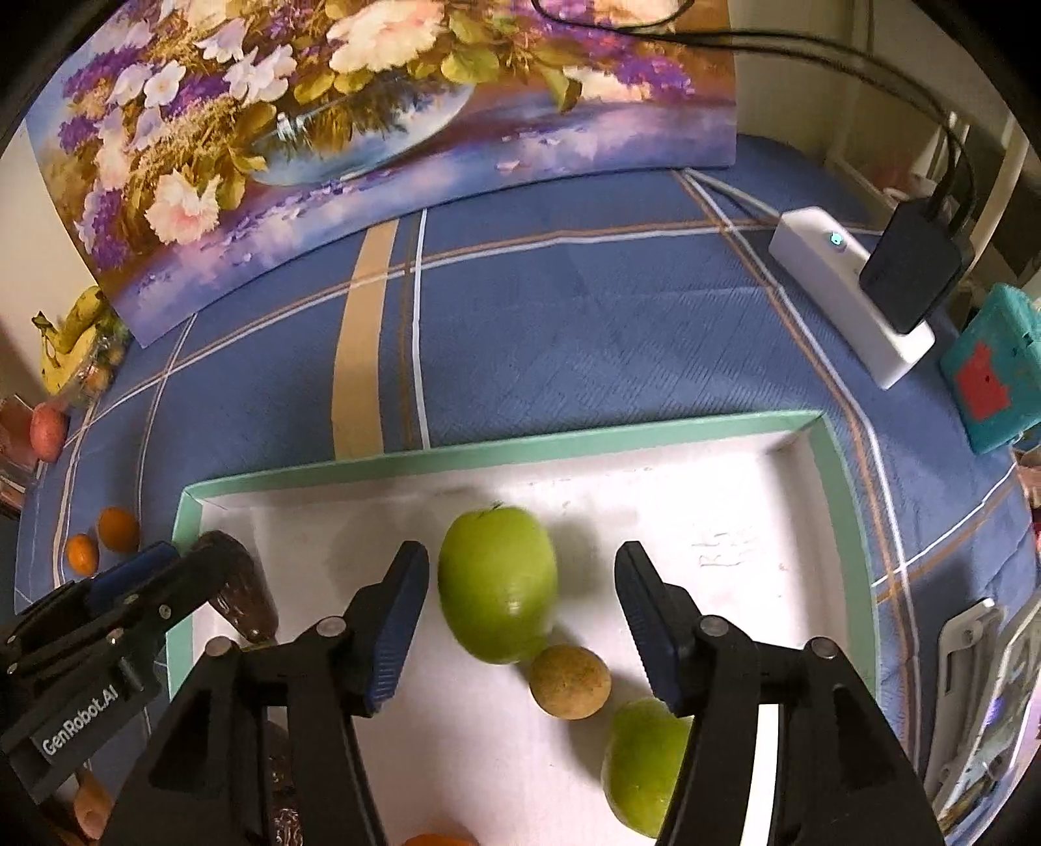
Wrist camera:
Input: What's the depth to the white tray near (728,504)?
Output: 5.5 in
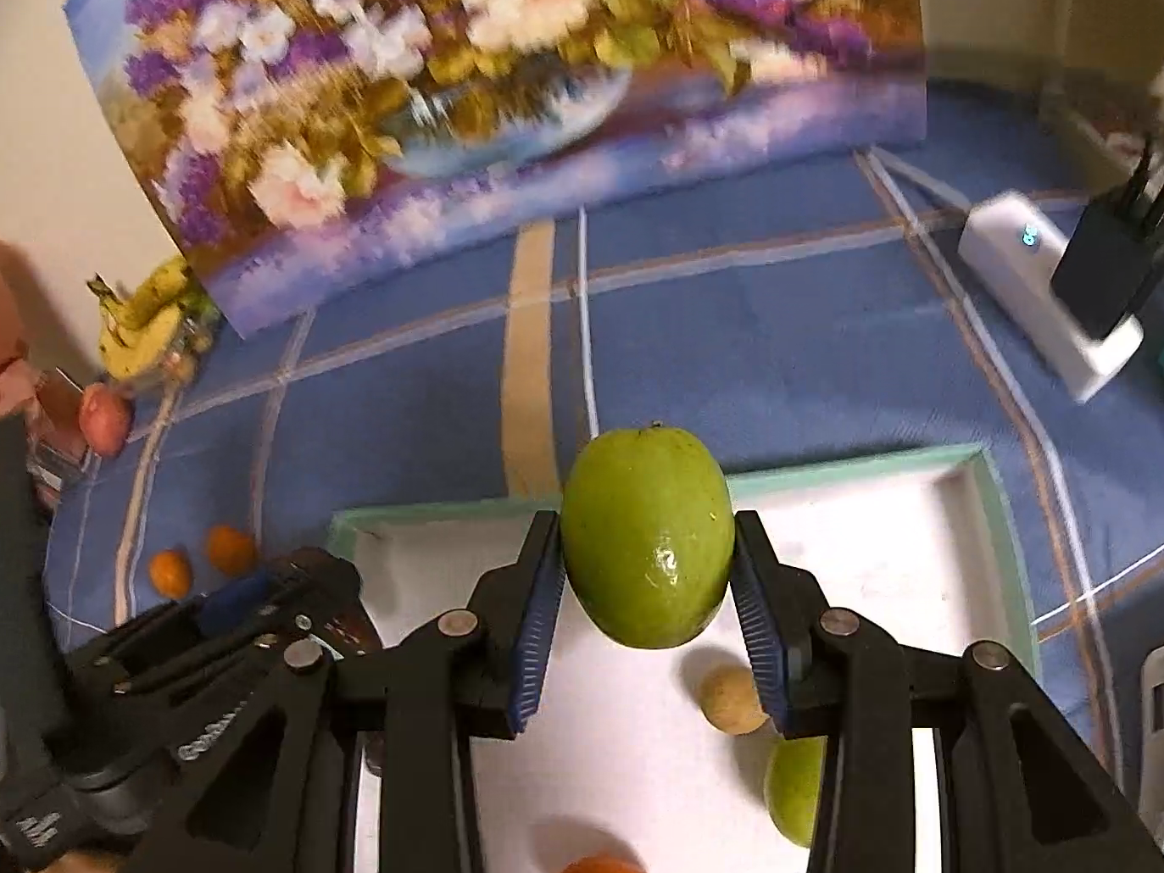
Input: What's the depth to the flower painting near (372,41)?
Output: 9.0 in
